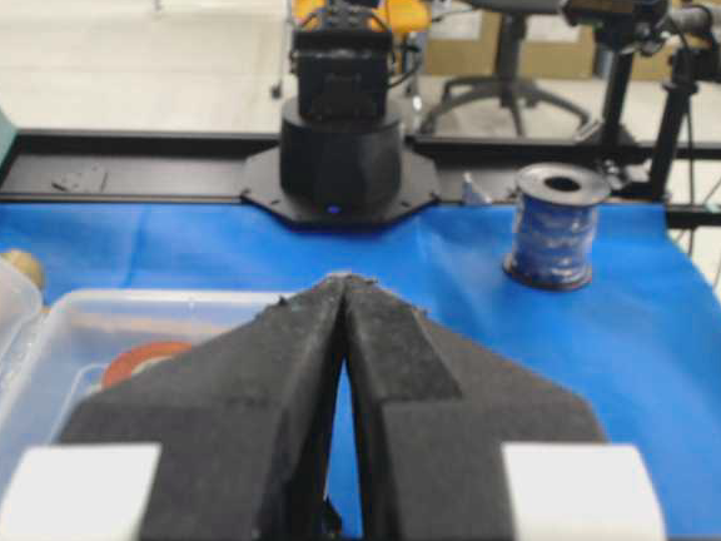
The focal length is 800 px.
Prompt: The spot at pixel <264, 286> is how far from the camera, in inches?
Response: around 26.0 in

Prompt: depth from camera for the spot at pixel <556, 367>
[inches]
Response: around 5.1 in

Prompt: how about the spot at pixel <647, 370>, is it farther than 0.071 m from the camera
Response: yes

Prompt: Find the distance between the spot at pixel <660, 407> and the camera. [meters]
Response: around 0.095 m

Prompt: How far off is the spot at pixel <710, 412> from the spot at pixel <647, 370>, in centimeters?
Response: around 1.5 cm

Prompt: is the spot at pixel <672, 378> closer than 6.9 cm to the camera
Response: no

